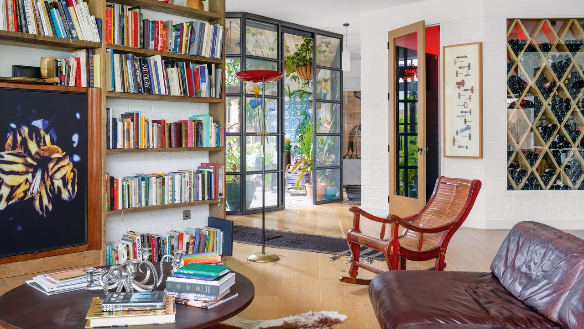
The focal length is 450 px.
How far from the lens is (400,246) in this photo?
10.4 feet

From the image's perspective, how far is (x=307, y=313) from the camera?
2.88m

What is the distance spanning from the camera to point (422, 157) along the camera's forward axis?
570cm

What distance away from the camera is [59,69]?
323 centimetres

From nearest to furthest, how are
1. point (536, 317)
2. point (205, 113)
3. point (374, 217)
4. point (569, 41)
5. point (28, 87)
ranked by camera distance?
point (536, 317), point (28, 87), point (374, 217), point (205, 113), point (569, 41)

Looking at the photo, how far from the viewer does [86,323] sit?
1722 millimetres

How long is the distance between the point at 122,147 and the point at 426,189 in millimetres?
4109

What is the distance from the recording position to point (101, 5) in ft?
10.9

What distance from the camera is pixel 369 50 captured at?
659cm

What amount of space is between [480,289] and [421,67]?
4037mm

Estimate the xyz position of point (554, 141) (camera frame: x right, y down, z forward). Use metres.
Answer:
(3.28, -0.28, 5.64)

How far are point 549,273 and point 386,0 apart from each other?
192 inches

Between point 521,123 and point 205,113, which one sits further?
point 521,123

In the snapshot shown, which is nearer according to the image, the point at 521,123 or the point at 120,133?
the point at 120,133

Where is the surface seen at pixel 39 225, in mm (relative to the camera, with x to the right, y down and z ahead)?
(-1734, 422, 3100)

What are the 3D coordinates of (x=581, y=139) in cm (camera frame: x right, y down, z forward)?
(361, -31, 562)

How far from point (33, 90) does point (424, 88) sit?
4.40 meters

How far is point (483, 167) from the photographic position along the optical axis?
5613mm

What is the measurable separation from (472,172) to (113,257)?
433cm

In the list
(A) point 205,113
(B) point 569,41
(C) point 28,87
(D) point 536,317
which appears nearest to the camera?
(D) point 536,317

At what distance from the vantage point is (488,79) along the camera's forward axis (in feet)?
18.4

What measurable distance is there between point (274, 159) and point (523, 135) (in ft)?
11.3

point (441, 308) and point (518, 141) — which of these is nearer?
point (441, 308)
